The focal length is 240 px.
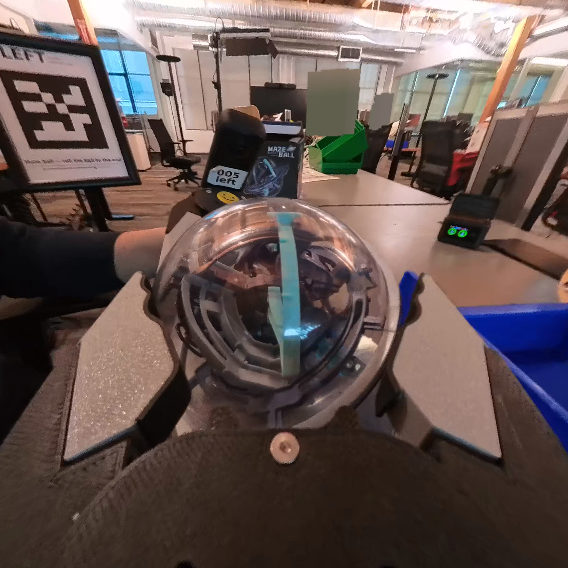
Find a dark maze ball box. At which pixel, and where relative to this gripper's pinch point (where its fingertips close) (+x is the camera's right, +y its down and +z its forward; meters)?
(276,166), offset (-0.017, -0.267, 0.415)

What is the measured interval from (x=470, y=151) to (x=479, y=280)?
9.831ft

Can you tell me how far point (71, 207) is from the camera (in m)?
3.014

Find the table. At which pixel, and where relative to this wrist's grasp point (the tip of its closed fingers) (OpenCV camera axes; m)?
(399, 230), offset (0.267, -0.108, 0.395)

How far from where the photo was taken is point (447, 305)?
0.098 metres

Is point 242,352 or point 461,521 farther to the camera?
point 242,352

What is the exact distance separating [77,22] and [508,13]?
22.417 feet

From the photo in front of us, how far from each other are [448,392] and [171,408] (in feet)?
0.251

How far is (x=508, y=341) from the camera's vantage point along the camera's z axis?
0.245 m

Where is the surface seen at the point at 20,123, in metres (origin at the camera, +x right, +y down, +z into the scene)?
(-0.584, -0.355, 0.528)

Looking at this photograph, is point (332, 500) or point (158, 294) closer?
point (332, 500)

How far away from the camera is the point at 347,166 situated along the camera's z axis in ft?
3.792

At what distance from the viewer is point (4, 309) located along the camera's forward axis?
37.3 cm

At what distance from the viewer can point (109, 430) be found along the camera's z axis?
0.056m

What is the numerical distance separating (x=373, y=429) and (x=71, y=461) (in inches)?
7.48

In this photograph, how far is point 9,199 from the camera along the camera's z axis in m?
1.419

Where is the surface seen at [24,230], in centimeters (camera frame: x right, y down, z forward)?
(-35.4, -7.3, 32.5)

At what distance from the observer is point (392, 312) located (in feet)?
0.386

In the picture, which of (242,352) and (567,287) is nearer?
(242,352)

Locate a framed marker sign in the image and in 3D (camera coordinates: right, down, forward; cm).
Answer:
(58, 114), at (-52.6, -39.7, 55.6)
